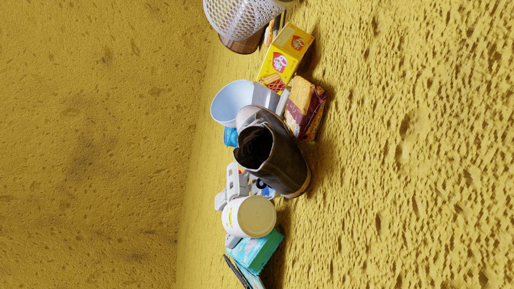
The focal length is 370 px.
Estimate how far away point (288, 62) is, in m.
0.68
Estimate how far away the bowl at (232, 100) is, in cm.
105.7
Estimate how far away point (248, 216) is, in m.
0.69
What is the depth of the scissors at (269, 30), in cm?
101.0
